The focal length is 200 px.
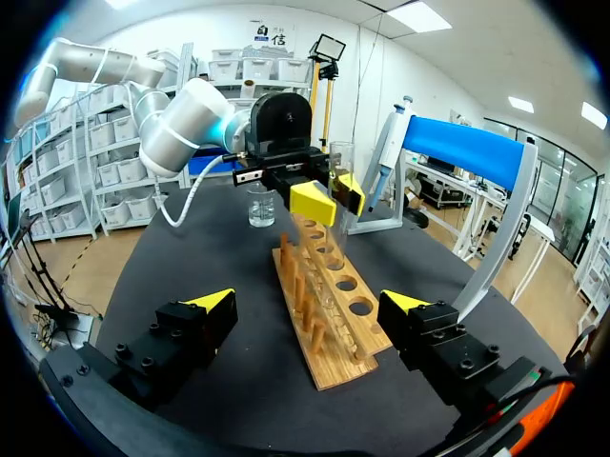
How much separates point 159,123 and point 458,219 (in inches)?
137.75

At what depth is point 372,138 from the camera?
262.7cm

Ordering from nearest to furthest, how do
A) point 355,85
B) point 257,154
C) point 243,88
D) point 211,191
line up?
point 257,154 → point 211,191 → point 243,88 → point 355,85

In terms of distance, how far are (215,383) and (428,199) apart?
356.7cm

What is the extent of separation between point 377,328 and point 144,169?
7.124 ft

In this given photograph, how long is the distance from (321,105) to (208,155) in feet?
4.679

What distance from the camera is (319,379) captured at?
153mm

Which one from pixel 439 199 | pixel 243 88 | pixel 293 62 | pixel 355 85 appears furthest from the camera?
pixel 439 199

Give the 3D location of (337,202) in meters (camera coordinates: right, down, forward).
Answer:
(0.024, -0.017, 0.167)

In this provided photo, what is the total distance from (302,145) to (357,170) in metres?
2.733

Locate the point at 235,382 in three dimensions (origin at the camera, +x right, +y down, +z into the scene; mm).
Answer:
(-76, 166, 149)

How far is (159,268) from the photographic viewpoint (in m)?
0.278

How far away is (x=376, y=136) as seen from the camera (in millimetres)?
2637

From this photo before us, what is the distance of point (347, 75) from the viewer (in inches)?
81.49

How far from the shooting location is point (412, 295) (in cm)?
27.5

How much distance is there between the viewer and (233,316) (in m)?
0.101

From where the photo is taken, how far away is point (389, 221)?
18.85 inches

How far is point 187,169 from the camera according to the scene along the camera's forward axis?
5.008 feet

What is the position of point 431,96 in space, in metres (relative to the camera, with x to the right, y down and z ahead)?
(2.209, -2.270, 2.602)

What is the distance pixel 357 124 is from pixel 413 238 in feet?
8.136

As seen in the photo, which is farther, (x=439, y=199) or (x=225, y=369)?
(x=439, y=199)

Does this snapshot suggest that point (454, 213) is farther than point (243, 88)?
Yes

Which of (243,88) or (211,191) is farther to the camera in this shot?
(243,88)
